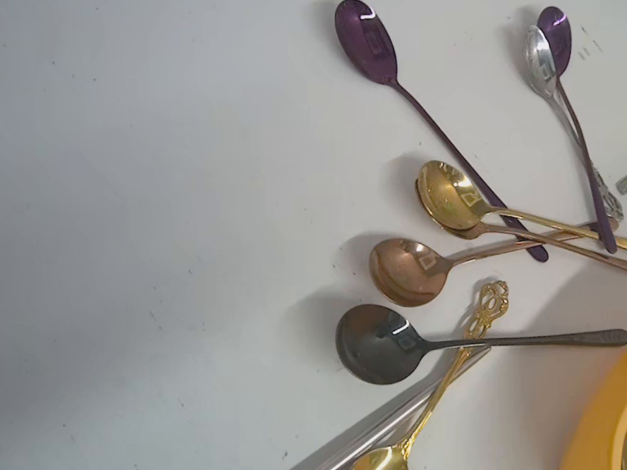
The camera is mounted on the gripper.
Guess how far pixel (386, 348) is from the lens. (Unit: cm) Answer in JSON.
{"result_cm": 25.1}

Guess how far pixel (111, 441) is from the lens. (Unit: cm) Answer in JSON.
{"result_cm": 23.8}

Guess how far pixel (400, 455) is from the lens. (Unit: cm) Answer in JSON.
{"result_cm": 24.4}

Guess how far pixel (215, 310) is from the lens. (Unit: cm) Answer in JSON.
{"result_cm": 26.5}

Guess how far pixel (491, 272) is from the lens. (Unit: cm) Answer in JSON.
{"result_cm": 30.0}

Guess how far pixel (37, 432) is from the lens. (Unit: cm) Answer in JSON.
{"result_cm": 23.7}

